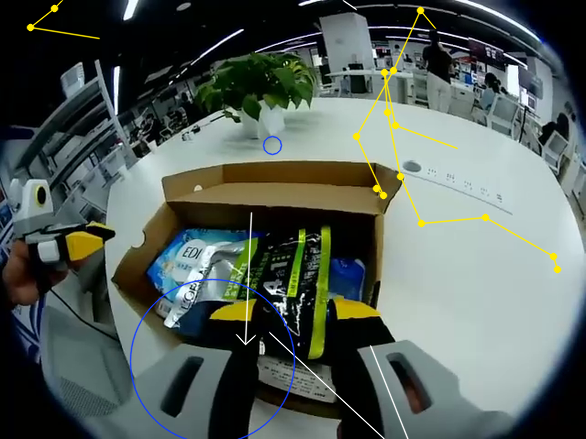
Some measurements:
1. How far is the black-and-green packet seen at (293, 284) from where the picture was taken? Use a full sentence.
In camera coordinates, the black-and-green packet seen at (293, 284) has a depth of 138 mm.
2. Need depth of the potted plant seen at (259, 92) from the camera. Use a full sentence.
The distance from the camera to the potted plant seen at (259, 92) is 434 mm.
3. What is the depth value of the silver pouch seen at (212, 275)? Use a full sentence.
Along the camera's viewing axis, the silver pouch seen at (212, 275) is 180 mm out.
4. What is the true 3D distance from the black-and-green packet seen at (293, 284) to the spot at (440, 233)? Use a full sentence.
Between the black-and-green packet seen at (293, 284) and the spot at (440, 233), the distance is 220 mm.
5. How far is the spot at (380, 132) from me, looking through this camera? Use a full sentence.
From the lens, the spot at (380, 132) is about 454 mm away.
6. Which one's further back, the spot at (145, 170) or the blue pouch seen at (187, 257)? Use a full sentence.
In terms of distance to the camera, between the spot at (145, 170) and the blue pouch seen at (187, 257) the larger belongs to the spot at (145, 170).
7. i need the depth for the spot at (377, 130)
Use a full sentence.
The distance between the camera and the spot at (377, 130) comes out to 467 mm.
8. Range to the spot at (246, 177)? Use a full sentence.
The spot at (246, 177) lies at roughly 352 mm from the camera.
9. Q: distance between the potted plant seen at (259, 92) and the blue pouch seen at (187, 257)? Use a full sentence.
The distance from the potted plant seen at (259, 92) to the blue pouch seen at (187, 257) is 448 mm.
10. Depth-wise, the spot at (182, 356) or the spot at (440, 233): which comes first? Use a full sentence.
Of the two, the spot at (182, 356) and the spot at (440, 233), the one nearest the camera is the spot at (182, 356).
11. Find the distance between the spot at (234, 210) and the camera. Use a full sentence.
The spot at (234, 210) has a depth from the camera of 212 mm.
